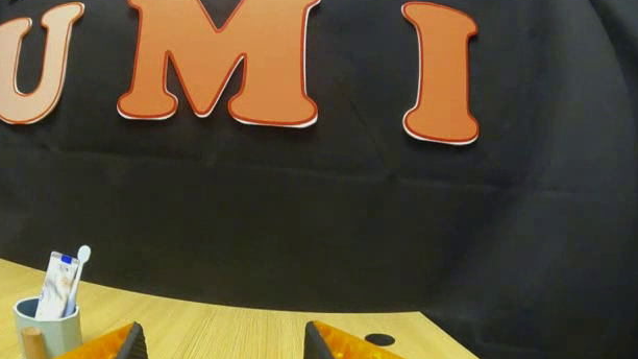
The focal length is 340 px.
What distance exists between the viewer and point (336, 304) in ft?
2.047

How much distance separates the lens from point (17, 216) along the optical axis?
20.62 inches

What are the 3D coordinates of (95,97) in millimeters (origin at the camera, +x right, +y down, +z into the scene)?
(-407, -183, 508)

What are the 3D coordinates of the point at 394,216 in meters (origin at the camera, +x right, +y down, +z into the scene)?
(0.140, 0.073, 0.597)

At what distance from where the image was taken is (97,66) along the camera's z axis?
0.498 m

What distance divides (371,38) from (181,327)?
2.124ft

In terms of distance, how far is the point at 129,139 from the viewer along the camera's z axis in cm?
53.0

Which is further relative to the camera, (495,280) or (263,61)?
(495,280)

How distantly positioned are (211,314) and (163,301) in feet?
0.363

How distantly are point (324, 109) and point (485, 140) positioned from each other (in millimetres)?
318

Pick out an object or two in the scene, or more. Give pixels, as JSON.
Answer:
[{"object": "cup", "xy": [49, 328]}]

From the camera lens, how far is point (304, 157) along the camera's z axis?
56.5cm

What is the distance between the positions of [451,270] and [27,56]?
103.8 centimetres

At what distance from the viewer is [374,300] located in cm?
62.9

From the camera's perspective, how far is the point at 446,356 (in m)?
0.454

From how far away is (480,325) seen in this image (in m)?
0.644

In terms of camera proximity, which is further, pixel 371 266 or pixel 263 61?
pixel 371 266
